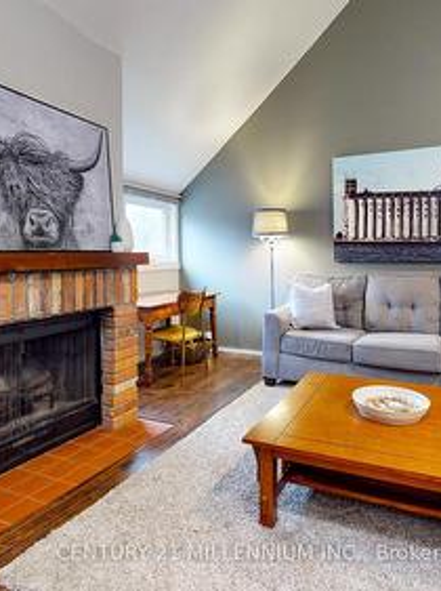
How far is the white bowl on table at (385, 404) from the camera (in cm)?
183.3
